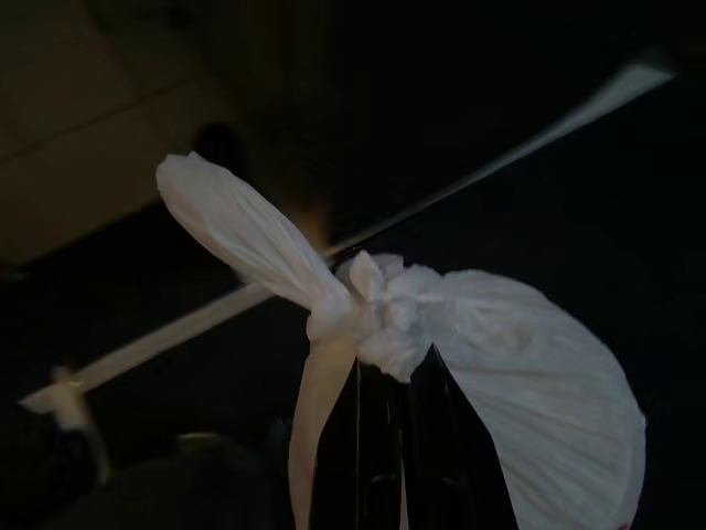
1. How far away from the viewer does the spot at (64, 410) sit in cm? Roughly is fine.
About 57 centimeters.
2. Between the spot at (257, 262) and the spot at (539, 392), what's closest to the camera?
The spot at (257, 262) is closer.
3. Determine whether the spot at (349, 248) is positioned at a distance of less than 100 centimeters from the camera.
Yes.
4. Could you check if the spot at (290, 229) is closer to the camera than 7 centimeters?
No.
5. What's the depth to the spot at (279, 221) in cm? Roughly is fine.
That's 11 centimeters.
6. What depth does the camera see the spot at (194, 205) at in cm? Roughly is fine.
Roughly 11 centimeters.
